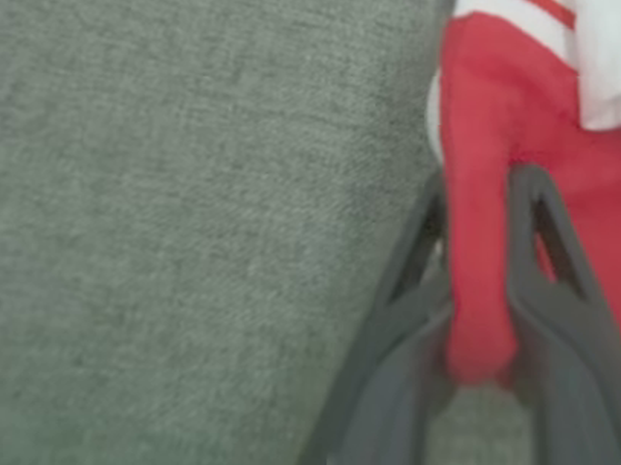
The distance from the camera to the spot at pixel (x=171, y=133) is 134 millimetres.
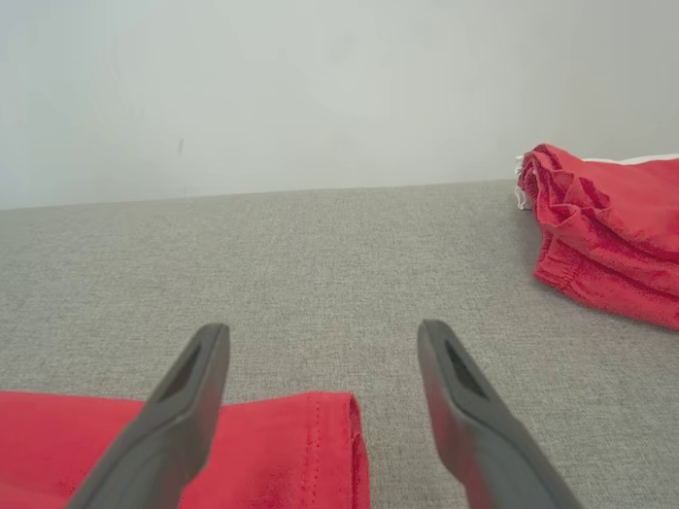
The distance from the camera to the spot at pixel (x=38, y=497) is 157 millimetres.
